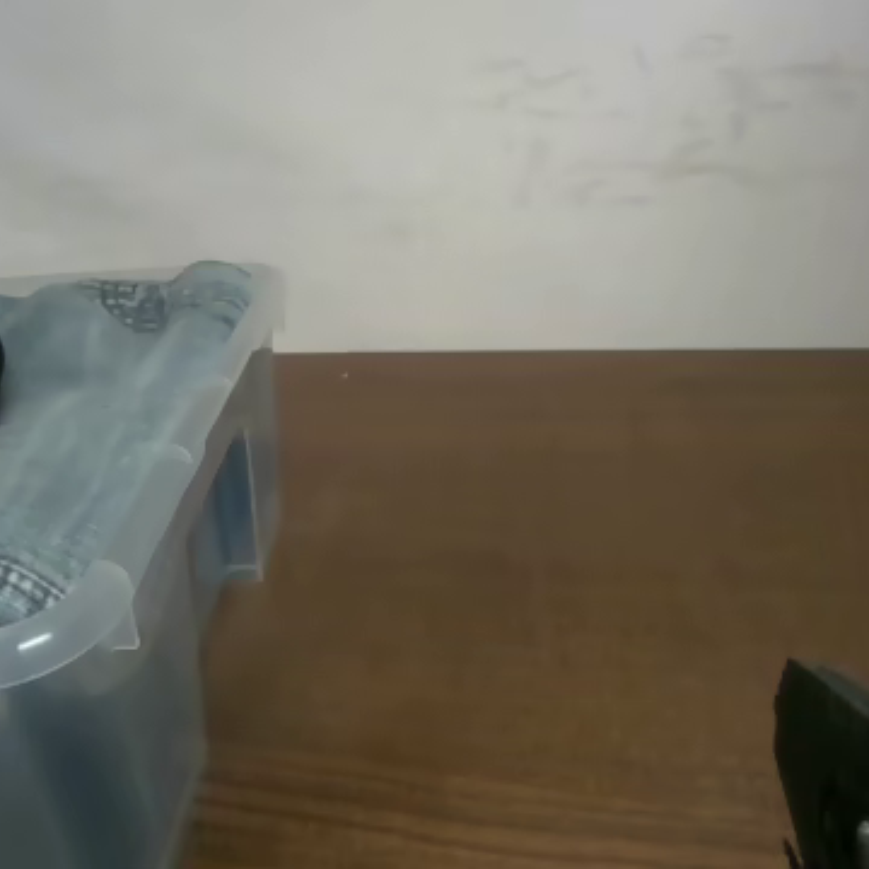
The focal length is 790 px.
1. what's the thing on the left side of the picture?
a clear plastic bin
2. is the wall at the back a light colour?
yes, the wall is a whitish colour.
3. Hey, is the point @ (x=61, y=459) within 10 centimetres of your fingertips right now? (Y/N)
N
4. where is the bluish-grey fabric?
the bluish-grey fabric is in the see-through container.
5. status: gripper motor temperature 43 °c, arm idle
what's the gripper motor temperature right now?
the gripper motor is at 43 °c.
